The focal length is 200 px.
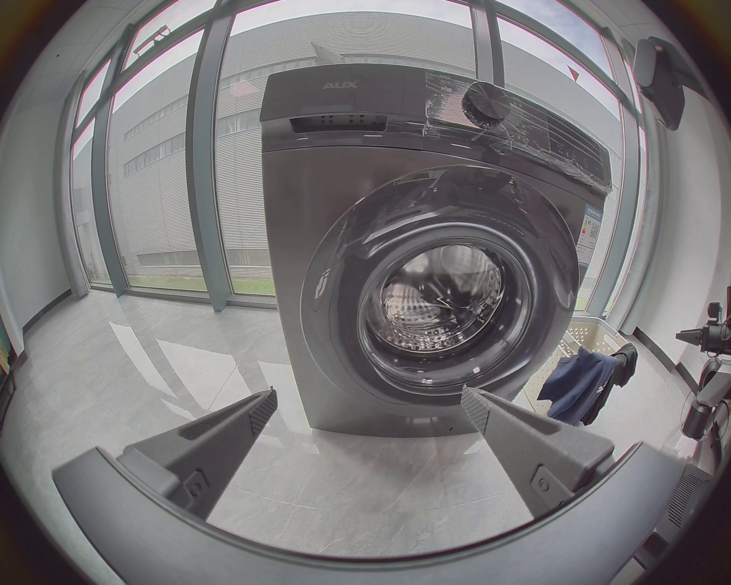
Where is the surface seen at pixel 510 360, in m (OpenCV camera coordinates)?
(0.289, 0.136, 0.327)

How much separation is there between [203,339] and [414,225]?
116.3 cm

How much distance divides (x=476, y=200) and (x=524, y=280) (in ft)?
0.55

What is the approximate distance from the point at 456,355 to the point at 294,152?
484mm

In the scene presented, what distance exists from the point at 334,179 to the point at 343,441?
67.2 centimetres

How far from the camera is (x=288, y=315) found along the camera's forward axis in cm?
33.5

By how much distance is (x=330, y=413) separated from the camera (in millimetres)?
479

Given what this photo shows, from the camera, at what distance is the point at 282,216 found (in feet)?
0.85

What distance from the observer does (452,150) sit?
200 millimetres

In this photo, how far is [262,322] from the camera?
1.05 meters

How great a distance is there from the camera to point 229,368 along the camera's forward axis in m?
0.73

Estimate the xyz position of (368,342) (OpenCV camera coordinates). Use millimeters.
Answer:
(7, 93, 362)

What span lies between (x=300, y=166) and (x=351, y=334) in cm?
26.7

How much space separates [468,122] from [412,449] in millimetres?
764

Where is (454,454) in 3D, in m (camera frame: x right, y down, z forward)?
(0.277, 0.504, 0.473)

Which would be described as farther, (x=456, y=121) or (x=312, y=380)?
(x=312, y=380)

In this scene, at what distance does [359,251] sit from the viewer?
9.87 inches

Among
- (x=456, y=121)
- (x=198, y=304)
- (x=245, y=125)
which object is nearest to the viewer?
(x=456, y=121)

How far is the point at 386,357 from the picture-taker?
0.40 metres

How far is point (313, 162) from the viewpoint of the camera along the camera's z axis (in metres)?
0.22

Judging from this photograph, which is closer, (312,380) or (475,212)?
(475,212)

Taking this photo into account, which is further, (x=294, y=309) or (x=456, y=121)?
(x=294, y=309)

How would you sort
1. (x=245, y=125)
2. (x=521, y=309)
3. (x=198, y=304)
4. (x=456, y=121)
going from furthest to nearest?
(x=198, y=304) → (x=245, y=125) → (x=521, y=309) → (x=456, y=121)
